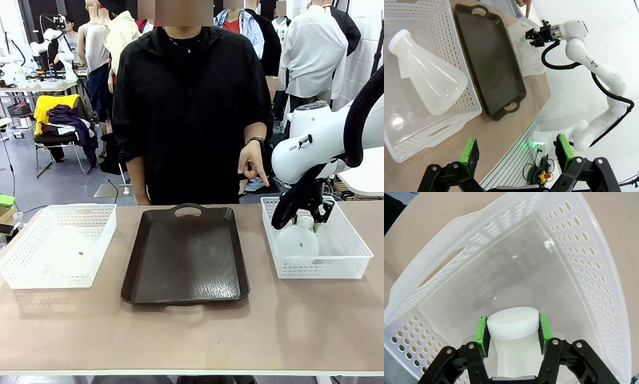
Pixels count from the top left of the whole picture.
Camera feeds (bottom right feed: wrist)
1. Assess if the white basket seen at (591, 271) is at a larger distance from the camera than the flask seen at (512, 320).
No.
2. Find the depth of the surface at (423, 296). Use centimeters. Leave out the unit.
14.9
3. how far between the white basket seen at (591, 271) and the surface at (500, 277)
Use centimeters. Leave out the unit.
9.2
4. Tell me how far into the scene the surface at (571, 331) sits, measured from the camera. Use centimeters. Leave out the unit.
18.1
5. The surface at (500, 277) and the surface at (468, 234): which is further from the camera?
surface at (500, 277)
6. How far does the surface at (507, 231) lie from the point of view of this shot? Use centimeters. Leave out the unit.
13.5
